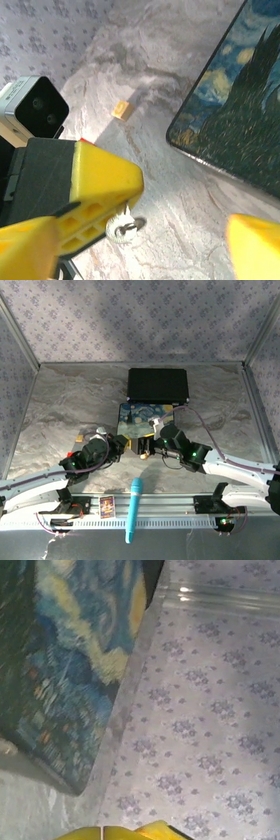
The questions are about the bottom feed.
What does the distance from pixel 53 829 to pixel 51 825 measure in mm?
14

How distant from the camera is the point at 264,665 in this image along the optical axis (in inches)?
33.20

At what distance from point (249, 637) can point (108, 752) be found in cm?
41.9

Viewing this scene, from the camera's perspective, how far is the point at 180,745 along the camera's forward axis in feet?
2.614

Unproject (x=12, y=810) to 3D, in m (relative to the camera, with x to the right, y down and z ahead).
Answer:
(-0.121, 0.105, 0.363)

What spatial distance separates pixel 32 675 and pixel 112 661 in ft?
0.369

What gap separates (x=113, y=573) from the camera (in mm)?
247

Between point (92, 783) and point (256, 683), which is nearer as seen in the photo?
point (92, 783)

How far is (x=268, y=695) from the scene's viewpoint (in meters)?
0.818

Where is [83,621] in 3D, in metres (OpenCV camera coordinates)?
(-0.032, -0.044, 0.217)

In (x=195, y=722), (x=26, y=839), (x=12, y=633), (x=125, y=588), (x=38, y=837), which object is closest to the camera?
(x=12, y=633)

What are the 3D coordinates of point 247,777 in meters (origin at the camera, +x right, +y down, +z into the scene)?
(0.197, 0.145, 0.760)

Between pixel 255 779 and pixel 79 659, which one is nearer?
pixel 79 659

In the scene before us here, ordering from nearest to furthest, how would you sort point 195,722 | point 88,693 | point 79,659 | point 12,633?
point 12,633 → point 79,659 → point 88,693 → point 195,722

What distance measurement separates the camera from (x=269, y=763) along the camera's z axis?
2.514 ft

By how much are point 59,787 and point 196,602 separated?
2.406 feet

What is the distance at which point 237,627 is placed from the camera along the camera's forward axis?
34.80 inches

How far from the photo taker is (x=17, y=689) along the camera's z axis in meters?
0.164

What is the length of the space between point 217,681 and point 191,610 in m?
0.185

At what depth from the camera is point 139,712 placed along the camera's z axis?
0.832 metres

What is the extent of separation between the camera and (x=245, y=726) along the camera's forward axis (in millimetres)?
798

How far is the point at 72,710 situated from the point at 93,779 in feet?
1.281
